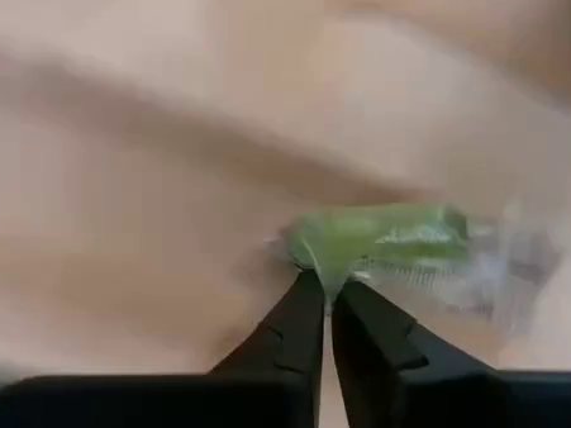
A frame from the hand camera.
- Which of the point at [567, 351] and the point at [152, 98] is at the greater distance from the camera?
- From the camera's viewpoint, the farther of the point at [567, 351] and the point at [152, 98] is the point at [567, 351].
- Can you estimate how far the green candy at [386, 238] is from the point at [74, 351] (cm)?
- Between the point at [74, 351] and the green candy at [386, 238], the distance is 9.9 cm.
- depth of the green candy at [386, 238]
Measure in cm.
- From the viewpoint of this photo, the green candy at [386, 238] is 11.5 cm away.
